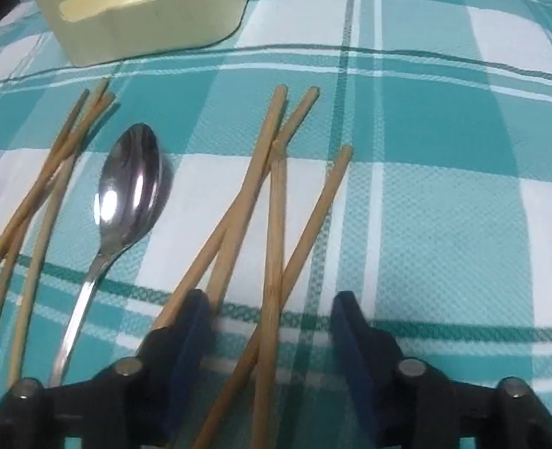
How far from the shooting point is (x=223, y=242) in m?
0.152

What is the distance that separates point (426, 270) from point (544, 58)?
0.206 meters

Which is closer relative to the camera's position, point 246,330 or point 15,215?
point 246,330

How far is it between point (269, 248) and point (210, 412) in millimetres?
71

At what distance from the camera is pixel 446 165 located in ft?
0.521

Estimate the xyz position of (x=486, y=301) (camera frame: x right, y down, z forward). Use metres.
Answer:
(0.086, 0.033, 0.125)

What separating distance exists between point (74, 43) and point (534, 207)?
1.088 ft

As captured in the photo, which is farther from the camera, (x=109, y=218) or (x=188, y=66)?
(x=188, y=66)

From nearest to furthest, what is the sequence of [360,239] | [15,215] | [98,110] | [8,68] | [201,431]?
[201,431]
[360,239]
[15,215]
[98,110]
[8,68]

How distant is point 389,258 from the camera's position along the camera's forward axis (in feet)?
0.464

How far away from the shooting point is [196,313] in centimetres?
10.9

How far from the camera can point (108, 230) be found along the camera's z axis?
156mm

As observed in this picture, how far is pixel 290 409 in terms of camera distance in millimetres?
119

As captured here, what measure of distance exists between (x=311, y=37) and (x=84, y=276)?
0.206 metres

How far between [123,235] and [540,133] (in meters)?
0.231

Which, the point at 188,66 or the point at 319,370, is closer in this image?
the point at 319,370

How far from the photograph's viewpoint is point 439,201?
0.150 meters

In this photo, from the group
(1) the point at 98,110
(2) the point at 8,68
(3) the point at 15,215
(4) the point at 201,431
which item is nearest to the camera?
(4) the point at 201,431

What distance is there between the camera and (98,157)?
194 mm

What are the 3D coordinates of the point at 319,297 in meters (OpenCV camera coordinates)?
(0.017, 0.029, 0.138)

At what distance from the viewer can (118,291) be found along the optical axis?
150mm

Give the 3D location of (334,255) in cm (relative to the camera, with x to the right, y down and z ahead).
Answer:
(2.4, 1.3, 14.6)

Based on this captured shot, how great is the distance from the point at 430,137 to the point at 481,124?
0.115ft
